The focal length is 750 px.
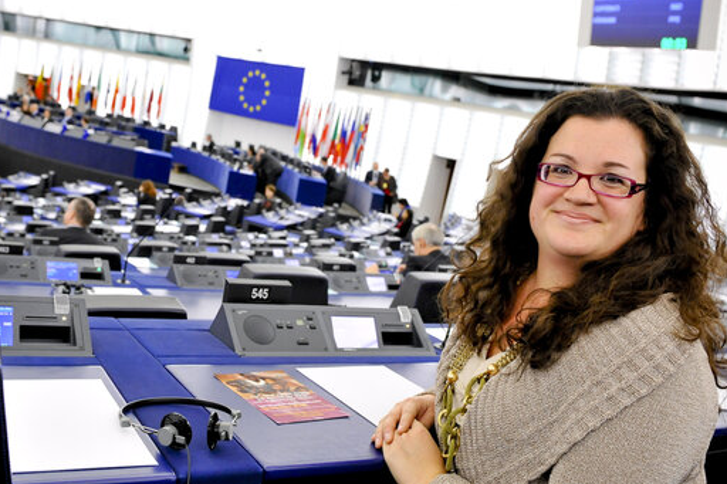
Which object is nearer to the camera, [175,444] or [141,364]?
[175,444]

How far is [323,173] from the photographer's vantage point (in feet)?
50.5

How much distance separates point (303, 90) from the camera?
57.3 ft

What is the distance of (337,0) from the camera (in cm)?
1657

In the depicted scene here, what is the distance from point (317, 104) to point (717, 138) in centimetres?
863

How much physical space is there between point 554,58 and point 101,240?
9.69m

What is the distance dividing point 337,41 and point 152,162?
17.4ft

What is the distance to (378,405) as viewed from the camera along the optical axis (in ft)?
5.26

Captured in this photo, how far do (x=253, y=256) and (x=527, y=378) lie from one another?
13.3 ft

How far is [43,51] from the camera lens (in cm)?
2092

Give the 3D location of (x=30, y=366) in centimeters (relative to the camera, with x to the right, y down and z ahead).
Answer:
(-68, 25, 148)

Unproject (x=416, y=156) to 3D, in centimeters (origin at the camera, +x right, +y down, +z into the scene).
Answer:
(106, -171, 1534)

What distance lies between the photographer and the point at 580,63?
1239cm

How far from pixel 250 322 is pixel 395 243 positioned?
7.51 m

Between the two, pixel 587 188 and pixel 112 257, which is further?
pixel 112 257

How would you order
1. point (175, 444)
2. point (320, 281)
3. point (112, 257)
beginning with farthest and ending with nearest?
point (112, 257) → point (320, 281) → point (175, 444)

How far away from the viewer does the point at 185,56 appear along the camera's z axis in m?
20.1

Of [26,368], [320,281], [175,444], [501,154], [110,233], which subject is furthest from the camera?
[501,154]

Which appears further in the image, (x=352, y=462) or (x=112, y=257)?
(x=112, y=257)

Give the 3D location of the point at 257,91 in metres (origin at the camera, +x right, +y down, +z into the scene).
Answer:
(-2.63, -3.73, 18.57)

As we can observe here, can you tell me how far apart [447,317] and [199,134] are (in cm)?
1924

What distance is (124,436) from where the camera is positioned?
1197 mm

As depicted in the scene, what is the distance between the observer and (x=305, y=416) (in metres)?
1.46
